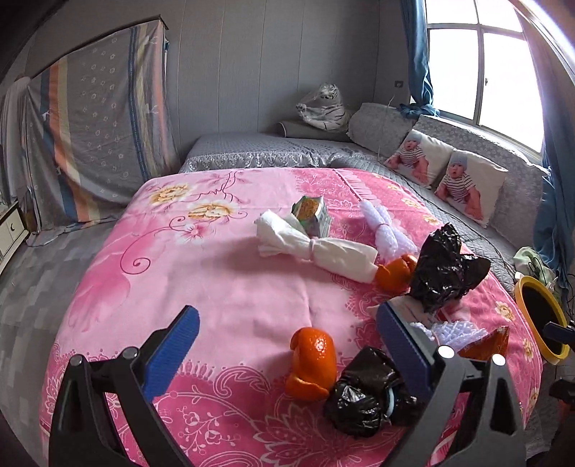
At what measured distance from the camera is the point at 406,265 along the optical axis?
246 mm

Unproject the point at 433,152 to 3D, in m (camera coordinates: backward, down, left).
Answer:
(-1.068, -0.569, -0.908)

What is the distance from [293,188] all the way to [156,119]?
1.50m

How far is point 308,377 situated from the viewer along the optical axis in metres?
0.14

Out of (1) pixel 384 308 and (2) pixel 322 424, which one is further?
(2) pixel 322 424

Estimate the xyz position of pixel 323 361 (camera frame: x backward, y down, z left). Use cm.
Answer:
(-14.3, 8.6, -2.6)

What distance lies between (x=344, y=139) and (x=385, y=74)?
1.04 metres

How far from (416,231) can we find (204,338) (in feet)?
1.28

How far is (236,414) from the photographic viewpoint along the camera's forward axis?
134 mm

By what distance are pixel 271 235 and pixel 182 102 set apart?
2127 millimetres

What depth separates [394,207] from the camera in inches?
17.53

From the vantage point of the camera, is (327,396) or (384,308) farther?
(327,396)

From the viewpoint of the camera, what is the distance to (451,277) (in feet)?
0.62

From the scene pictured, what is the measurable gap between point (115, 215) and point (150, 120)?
2.815 feet

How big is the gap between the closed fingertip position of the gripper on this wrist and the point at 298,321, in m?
0.10

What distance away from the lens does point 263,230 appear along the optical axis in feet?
0.94

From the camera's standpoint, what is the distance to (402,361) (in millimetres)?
75

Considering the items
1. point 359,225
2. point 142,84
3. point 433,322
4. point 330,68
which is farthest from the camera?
point 330,68

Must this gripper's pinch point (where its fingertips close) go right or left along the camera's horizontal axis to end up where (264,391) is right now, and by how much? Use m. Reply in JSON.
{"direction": "left", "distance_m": 0.019}

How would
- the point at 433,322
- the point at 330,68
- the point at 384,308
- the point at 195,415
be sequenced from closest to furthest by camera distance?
the point at 384,308
the point at 195,415
the point at 433,322
the point at 330,68

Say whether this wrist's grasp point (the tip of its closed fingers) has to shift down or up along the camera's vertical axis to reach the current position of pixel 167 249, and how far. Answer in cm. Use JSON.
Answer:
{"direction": "up", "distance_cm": 2.8}

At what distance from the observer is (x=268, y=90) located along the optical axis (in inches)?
70.97

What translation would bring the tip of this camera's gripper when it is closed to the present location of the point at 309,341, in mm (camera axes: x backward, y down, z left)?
(-24, 38, -17)

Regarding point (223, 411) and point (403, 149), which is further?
point (403, 149)

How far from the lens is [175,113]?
1.65m

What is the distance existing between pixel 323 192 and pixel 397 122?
1606mm

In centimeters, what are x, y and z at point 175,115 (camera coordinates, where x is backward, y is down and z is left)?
(-166.1, -124.1, 108.2)
